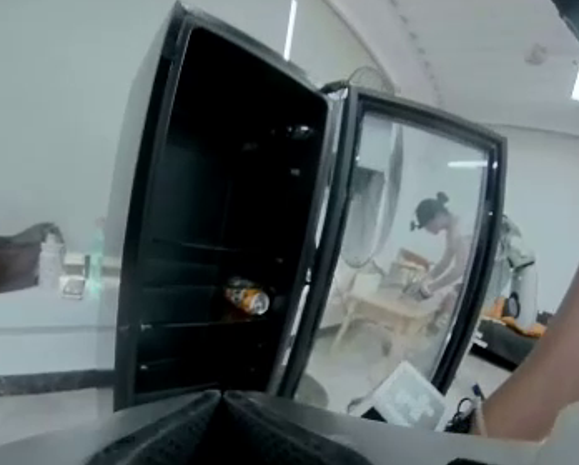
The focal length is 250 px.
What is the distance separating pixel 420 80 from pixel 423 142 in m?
2.43

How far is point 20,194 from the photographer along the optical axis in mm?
568

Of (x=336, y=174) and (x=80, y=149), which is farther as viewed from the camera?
(x=80, y=149)

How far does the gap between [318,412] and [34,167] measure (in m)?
1.08

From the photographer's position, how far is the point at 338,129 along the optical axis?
56.6 cm

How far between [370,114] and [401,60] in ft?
7.89

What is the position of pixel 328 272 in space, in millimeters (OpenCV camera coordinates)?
(83, 82, 539)

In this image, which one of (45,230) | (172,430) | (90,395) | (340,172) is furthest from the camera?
(90,395)

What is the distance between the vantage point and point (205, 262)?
0.68 meters

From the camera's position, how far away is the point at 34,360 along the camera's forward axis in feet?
1.66

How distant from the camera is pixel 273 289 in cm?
59.1

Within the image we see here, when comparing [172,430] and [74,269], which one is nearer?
[172,430]

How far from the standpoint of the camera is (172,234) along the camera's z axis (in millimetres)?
600

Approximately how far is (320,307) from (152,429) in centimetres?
50.3

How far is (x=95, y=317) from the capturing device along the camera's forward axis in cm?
70.6

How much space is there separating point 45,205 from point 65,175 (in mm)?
137

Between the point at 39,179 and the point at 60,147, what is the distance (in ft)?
0.47

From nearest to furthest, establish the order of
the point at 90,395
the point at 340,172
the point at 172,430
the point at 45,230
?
1. the point at 172,430
2. the point at 340,172
3. the point at 45,230
4. the point at 90,395

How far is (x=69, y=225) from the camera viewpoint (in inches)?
28.10

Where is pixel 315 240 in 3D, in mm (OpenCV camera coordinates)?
(56, 17, 560)

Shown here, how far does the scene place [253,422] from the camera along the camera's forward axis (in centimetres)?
7.7

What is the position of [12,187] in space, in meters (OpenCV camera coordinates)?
(-0.934, -0.203, 0.543)

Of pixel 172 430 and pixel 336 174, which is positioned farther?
pixel 336 174
